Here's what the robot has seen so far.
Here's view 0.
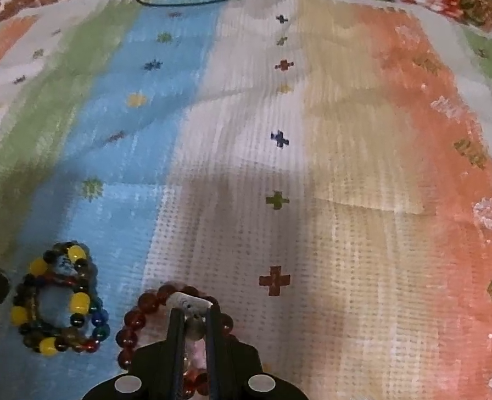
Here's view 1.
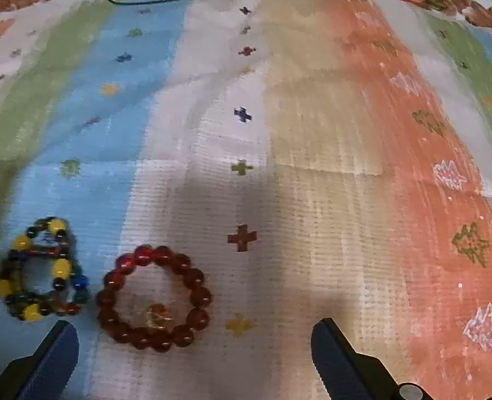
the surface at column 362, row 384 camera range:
7.6 centimetres.
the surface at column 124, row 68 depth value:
33.7 centimetres.
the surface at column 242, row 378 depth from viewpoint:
16.9 centimetres.
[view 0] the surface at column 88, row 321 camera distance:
18.9 centimetres.
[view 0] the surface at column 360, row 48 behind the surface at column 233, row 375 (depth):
28.7 centimetres.
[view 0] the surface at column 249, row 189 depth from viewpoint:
24.0 centimetres.
